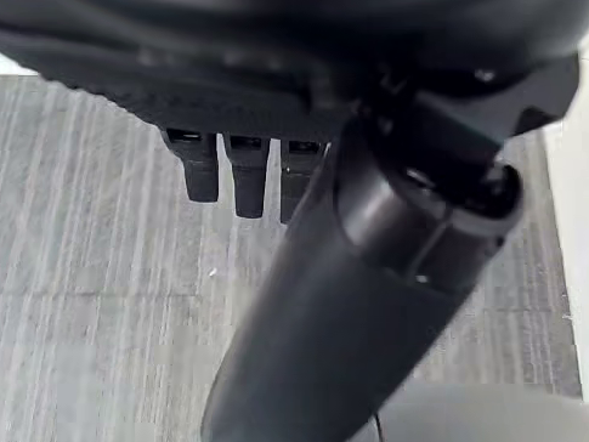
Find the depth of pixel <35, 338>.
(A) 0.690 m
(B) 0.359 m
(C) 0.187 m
(A) 0.690 m
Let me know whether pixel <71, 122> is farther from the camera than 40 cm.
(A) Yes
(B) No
(A) Yes
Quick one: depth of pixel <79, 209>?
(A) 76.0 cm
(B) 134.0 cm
(A) 76.0 cm
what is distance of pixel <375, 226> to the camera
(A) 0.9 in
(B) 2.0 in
(B) 2.0 in
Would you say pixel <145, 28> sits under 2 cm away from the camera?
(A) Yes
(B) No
(B) No
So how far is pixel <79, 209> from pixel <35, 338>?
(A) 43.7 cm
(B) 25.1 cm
(B) 25.1 cm
